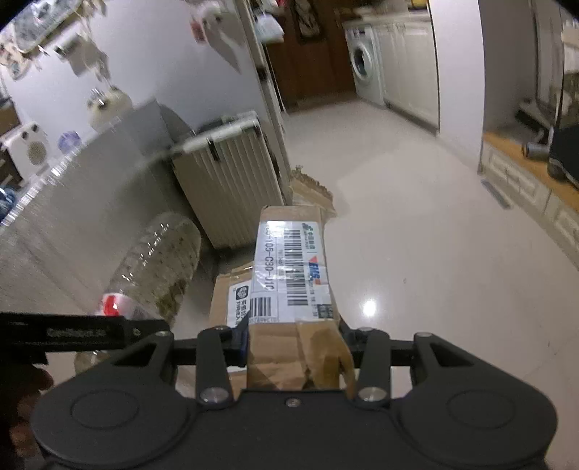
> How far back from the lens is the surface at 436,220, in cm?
The distance from the camera to the surface at 436,220 is 105.7 centimetres.
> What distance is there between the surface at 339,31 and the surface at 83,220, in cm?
The distance of the surface at 339,31 from the surface at 83,220 is about 313.7 centimetres.
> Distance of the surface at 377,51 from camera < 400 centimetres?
yes
